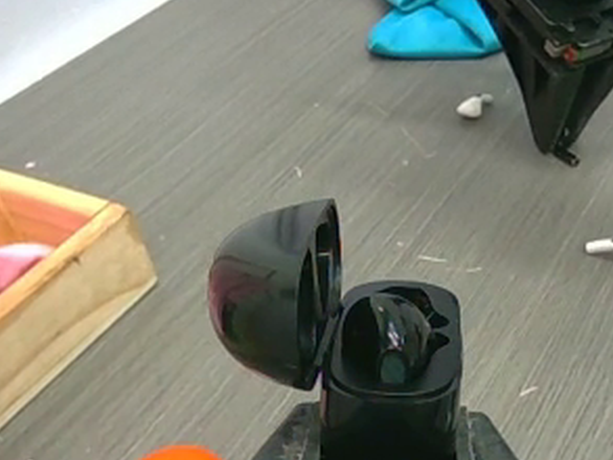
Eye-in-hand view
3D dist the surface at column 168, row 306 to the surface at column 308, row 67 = 11 inches
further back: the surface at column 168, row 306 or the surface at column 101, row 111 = The surface at column 101, row 111
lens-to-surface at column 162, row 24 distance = 32 inches
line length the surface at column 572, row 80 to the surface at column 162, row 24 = 18 inches
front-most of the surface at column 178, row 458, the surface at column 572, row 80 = The surface at column 178, row 458
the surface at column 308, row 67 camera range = 27 inches
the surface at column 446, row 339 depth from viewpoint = 5 inches
